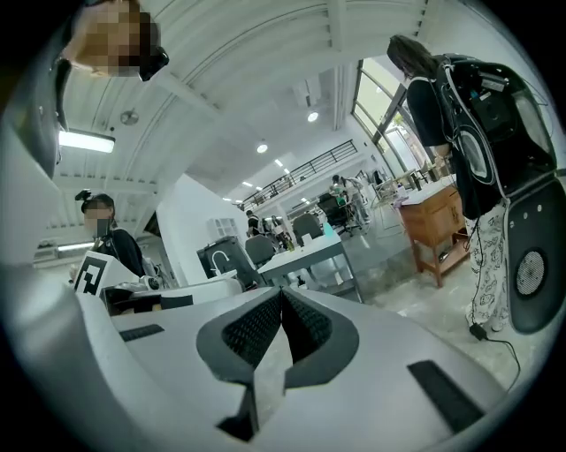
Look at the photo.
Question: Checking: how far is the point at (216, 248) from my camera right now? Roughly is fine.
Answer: About 206 centimetres.

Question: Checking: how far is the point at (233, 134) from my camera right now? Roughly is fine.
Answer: About 515 centimetres.

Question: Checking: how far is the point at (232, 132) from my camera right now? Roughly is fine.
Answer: About 504 centimetres.

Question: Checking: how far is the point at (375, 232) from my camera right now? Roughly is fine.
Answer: About 203 centimetres.

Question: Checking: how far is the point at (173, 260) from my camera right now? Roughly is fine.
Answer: About 218 centimetres.

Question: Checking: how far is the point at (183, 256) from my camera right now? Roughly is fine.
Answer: About 178 centimetres.

